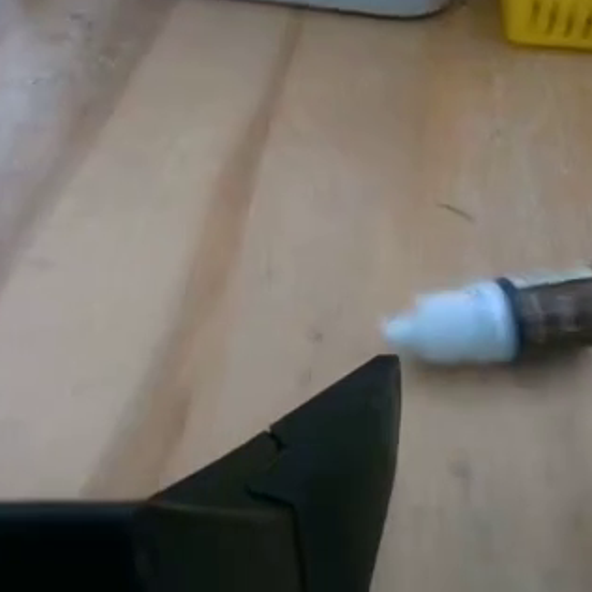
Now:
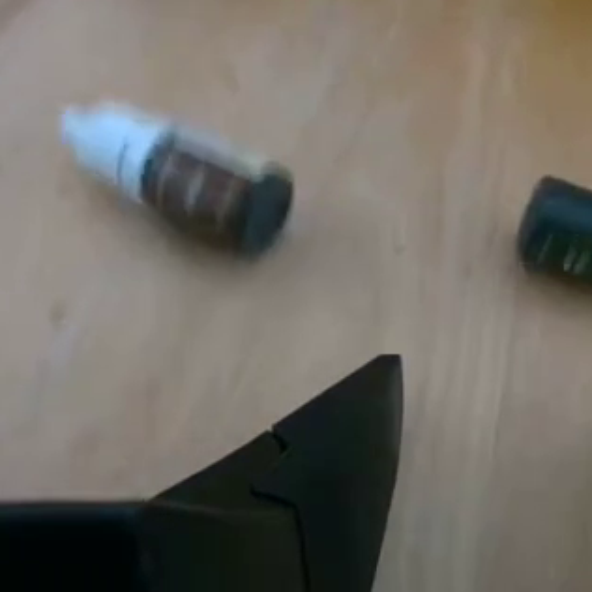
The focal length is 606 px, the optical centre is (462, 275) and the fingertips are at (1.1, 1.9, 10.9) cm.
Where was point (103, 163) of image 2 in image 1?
[462, 338]
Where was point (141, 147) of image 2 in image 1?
[493, 301]
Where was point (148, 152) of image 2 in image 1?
[503, 304]
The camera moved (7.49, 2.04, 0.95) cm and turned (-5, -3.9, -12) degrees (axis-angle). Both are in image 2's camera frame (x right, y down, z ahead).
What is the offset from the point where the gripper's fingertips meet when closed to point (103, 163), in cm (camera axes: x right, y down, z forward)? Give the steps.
In image 1: (462, 338)
Lens distortion: small
Without the rotation = (462, 338) rotated by (5, 3.9, 12) degrees = (495, 288)
Disparity in x = 495 - 103 = 392 px
Pixels from centre = 495 - 462 = 33 px
Depth = (focal length * move right - pixels from centre * move ahead) / disparity = (606 * 7.49 - 33 * 0.95) / 392 = (4538.94 - 31.35) / 392 = 4507.59 / 392 = 11.5 cm
Right of the camera = (x - centre x) * depth / focal length = (103 - 462) * 11.5 / 606 = -6.8 cm
Down from the camera = (y - centre y) * depth / focal length = (163 - 275) * 11.5 / 606 = -2.1 cm
From the fingertips = (right, down, depth) - fingertips = (-6.8, -2.1, 11.5) - (1.1, 1.9, 10.9) = (-7.9, -4.0, 0.6) cm
Between the fingers? no
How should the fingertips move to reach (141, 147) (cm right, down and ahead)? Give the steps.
In image 1: (493, 301)
Lens distortion: small
Without the rotation = (493, 301) rotated by (5, 3.9, 12) degrees = (534, 259)
Disparity in x = 534 - 141 = 393 px
Pixels from centre = 534 - 462 = 72 px
Depth = (focal length * move right - pixels from centre * move ahead) / disparity = (606 * 7.49 - 72 * 0.95) / 393 = (4538.94 - 68.4) / 393 = 4470.54 / 393 = 11.4 cm
Right of the camera = (x - centre x) * depth / focal length = (141 - 462) * 11.4 / 606 = -6.0 cm
Down from the camera = (y - centre y) * depth / focal length = (147 - 275) * 11.4 / 606 = -2.4 cm
From the fingertips = (right, down, depth) - fingertips = (-6.0, -2.4, 11.4) - (1.1, 1.9, 10.9) = (-7.1, -4.3, 0.5) cm
Between the fingers? no
